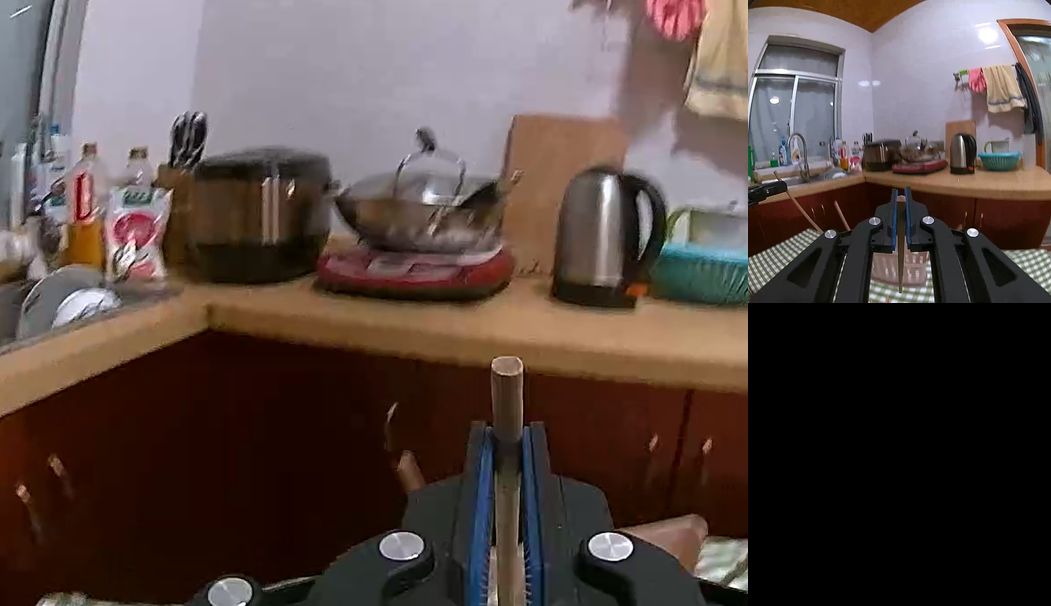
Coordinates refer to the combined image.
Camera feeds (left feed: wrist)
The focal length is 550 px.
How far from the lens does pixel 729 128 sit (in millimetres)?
989

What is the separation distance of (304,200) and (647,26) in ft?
2.788

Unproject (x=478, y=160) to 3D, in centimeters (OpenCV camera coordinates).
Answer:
(23.7, -33.4, 123.8)

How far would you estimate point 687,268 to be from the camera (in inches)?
33.46

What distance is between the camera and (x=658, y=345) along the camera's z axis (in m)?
0.652

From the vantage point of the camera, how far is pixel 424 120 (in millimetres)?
1273

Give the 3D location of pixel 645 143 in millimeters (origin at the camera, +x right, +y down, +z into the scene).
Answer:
(590, -364, 1078)

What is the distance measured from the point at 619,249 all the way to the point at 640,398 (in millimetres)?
277

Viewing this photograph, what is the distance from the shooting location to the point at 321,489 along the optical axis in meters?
0.874

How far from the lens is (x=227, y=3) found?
1450 mm

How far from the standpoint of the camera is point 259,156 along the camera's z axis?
98.4 centimetres

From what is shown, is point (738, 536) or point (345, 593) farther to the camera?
point (738, 536)

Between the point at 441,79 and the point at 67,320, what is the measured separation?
3.174 feet

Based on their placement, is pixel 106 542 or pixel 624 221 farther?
pixel 624 221

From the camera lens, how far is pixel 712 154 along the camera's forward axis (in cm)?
101.8

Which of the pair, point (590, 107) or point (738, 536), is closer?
point (738, 536)

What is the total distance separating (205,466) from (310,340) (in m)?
0.310
